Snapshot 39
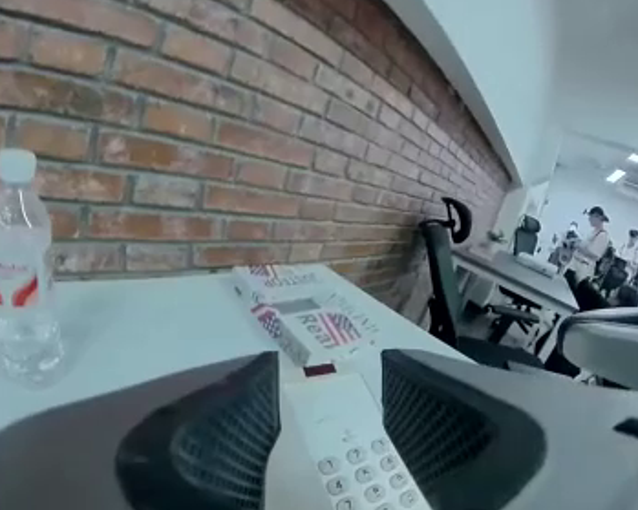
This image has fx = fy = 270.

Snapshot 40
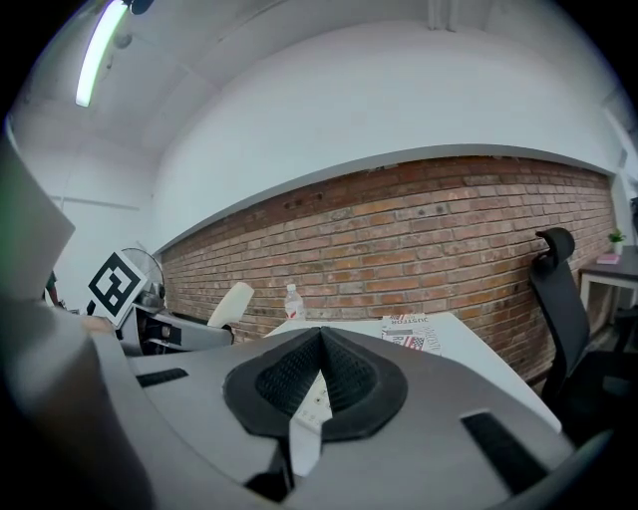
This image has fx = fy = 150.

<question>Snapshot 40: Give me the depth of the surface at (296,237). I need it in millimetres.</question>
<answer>Around 784 mm.</answer>
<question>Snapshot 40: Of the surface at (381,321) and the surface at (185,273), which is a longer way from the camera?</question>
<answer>The surface at (185,273) sits farther back.</answer>
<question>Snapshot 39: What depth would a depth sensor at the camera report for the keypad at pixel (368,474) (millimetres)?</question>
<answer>The camera is 217 mm from the keypad at pixel (368,474).</answer>
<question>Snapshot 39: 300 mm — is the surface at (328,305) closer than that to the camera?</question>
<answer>no</answer>
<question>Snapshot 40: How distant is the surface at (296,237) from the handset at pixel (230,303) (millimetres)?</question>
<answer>About 620 mm apart.</answer>
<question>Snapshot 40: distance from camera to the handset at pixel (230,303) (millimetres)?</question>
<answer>The camera is 184 mm from the handset at pixel (230,303).</answer>
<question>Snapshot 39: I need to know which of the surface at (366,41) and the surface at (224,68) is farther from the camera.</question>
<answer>The surface at (366,41) lies farther out.</answer>
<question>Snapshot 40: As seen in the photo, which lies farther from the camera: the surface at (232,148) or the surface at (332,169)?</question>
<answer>The surface at (232,148), by depth.</answer>
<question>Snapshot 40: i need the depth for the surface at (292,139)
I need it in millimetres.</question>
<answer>The depth is 620 mm.</answer>
